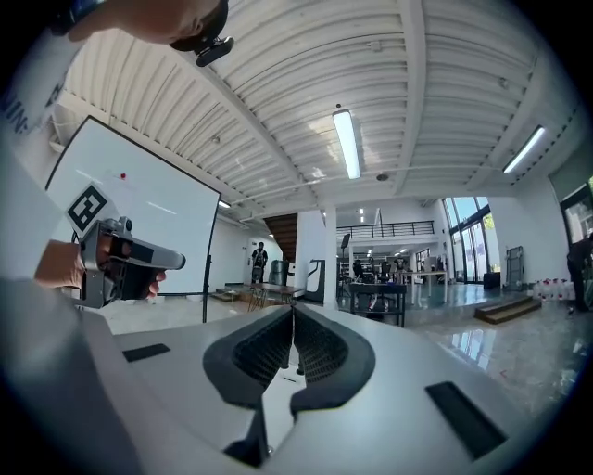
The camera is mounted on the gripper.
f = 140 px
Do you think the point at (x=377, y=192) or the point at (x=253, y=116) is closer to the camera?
The point at (x=253, y=116)

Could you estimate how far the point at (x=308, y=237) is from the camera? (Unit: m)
4.10 m

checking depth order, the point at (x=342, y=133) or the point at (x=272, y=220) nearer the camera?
The point at (x=342, y=133)

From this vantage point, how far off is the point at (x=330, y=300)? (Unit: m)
2.77 m

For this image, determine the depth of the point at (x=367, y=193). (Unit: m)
2.94 m

